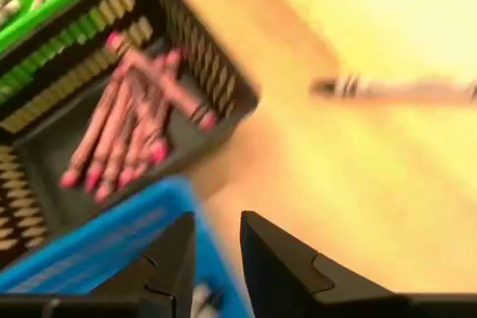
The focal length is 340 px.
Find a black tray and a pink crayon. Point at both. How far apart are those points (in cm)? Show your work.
Black tray: at (5, 147), depth ≈ 22.2 cm
Pink crayon: at (118, 112), depth ≈ 20.7 cm
Gap across the image ≈ 8.1 cm
Depth gap = 22.2 - 20.7 = 1.5 cm
Straight-line distance = sqrt(gap across the image^2 + depth gap^2) = sqrt(8.1^2 + 1.5^2) = 8.2 cm
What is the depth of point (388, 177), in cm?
17.2
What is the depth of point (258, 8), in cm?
21.4
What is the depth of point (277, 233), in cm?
8.7
